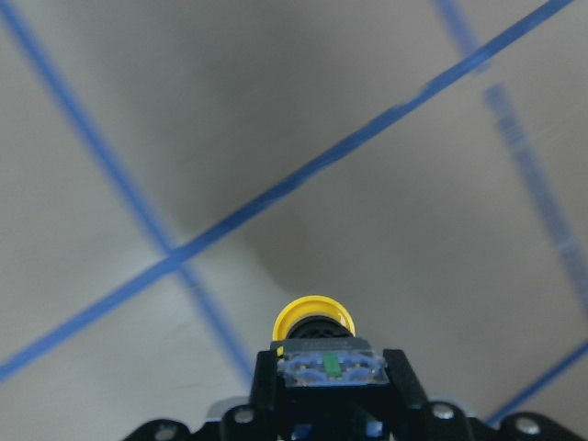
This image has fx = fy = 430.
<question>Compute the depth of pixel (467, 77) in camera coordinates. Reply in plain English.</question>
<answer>29.3 cm, roughly.</answer>
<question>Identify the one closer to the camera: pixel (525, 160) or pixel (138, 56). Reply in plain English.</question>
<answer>Pixel (138, 56) is closer to the camera.</answer>
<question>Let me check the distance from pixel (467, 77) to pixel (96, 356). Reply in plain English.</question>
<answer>Around 31.1 cm, point to point.</answer>
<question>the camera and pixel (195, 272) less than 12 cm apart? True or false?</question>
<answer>False</answer>
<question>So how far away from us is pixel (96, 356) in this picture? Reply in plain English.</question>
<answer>The depth is 28.2 cm.</answer>
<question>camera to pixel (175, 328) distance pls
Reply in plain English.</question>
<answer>Roughly 28.7 cm.</answer>
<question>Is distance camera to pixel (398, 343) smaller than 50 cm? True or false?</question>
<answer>True</answer>
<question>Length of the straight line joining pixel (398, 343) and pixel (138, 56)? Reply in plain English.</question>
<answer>25.9 cm</answer>
